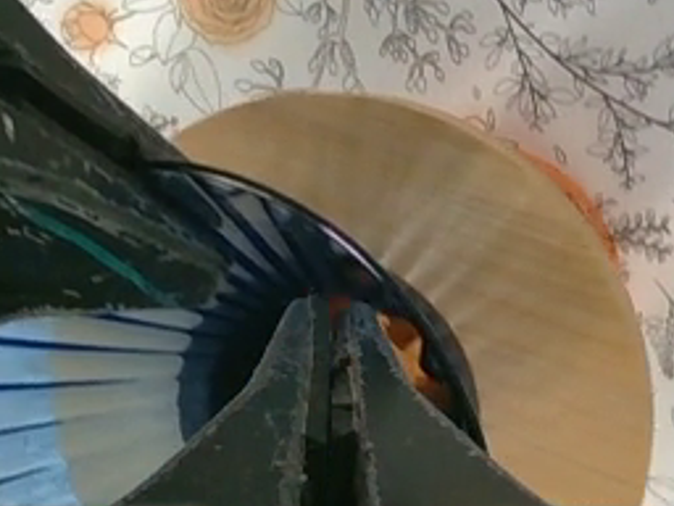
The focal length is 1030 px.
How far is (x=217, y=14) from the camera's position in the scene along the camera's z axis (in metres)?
0.344

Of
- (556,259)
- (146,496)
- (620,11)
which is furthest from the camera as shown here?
(620,11)

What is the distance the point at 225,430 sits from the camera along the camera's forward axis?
0.098m

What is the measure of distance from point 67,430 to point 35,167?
0.279ft

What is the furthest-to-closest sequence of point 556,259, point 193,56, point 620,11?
point 193,56 → point 620,11 → point 556,259

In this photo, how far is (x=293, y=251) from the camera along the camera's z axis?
6.50 inches

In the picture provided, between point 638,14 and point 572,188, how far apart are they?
55mm

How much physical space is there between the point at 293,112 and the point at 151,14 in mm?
183

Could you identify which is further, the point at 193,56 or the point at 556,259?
the point at 193,56

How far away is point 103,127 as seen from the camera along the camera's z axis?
0.132 m

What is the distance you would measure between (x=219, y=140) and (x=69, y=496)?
72mm

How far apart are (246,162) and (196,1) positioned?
0.173 meters

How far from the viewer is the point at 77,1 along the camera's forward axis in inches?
14.22

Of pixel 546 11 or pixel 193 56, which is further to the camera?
pixel 193 56

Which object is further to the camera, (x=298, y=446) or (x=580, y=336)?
(x=580, y=336)

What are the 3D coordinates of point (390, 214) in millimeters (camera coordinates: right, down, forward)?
(10, -7, 183)

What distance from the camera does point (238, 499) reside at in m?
0.082

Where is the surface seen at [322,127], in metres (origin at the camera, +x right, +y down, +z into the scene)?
(-0.003, -0.023, 0.185)

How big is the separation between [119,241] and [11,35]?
0.031 meters

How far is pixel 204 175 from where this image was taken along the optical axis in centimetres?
14.8

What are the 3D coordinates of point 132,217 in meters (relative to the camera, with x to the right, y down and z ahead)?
(-0.027, -0.005, 0.135)

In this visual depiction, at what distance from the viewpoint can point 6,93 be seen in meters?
0.122

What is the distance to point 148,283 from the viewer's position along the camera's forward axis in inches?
5.91
